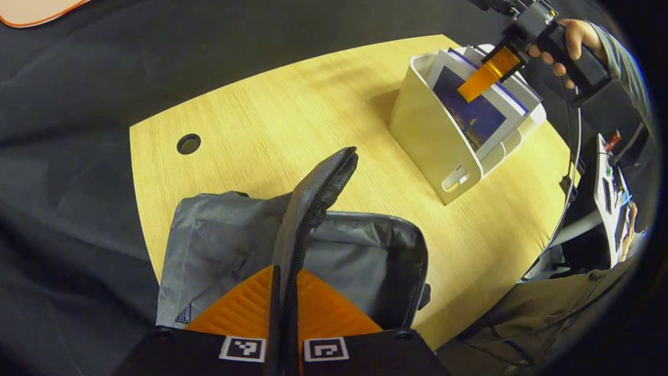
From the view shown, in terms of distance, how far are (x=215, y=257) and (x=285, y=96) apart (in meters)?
0.43

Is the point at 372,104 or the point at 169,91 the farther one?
the point at 372,104

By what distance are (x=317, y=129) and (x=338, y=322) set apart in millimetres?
478

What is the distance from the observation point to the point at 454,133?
1.218ft

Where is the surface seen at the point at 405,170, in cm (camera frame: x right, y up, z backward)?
(15.0, 3.8, -50.7)

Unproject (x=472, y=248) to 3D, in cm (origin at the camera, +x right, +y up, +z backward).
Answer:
(29.1, -14.4, -44.7)

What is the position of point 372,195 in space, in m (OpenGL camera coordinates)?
(0.074, -0.017, -0.474)

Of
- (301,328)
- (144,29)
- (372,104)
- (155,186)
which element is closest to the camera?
(301,328)

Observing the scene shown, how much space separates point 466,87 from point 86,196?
887 millimetres

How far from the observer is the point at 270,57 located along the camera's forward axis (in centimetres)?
52.1

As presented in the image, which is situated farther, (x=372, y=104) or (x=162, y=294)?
(x=372, y=104)

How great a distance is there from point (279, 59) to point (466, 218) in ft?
2.00

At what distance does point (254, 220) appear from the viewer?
0.37 meters

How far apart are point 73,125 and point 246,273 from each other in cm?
54.1

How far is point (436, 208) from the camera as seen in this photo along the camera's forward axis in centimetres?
47.7

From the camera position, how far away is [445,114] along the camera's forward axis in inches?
14.43

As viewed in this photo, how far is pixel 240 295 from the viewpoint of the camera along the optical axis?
0.341ft

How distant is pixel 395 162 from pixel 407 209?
11.7 centimetres

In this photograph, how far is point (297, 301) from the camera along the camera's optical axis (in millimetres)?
107

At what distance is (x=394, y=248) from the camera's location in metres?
0.40

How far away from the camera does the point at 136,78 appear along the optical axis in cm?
34.4

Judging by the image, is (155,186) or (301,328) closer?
(301,328)

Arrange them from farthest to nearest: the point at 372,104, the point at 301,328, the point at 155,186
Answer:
the point at 372,104 > the point at 155,186 > the point at 301,328
